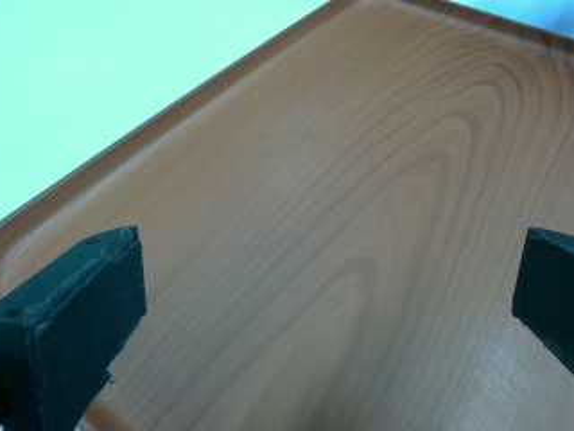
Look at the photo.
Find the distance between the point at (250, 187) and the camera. 20.9 cm
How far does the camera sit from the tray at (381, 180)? 21.2 cm
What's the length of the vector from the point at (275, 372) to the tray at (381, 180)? 11.5 cm
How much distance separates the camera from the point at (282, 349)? 15.6 cm
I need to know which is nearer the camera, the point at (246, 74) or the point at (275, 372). the point at (275, 372)
